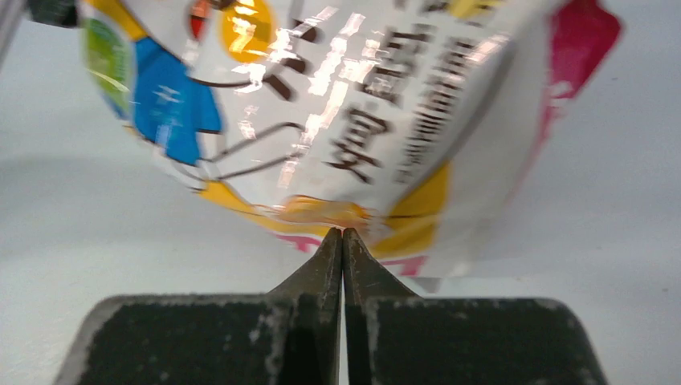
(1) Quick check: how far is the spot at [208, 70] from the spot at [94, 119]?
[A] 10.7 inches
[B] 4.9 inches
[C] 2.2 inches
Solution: A
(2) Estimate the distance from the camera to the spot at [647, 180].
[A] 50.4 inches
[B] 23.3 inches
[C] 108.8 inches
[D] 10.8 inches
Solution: D
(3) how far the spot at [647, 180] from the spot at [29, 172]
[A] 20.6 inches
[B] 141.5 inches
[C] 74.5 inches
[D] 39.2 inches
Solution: A
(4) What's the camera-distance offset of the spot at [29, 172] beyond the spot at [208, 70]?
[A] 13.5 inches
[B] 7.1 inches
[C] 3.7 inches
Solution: B
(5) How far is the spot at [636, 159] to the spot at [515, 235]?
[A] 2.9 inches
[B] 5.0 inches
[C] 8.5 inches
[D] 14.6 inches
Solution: B
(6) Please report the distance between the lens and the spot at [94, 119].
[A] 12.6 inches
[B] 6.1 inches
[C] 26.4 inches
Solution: A
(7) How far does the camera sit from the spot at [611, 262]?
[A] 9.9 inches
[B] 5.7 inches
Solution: A
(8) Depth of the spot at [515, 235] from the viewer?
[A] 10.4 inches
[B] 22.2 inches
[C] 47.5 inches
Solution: A
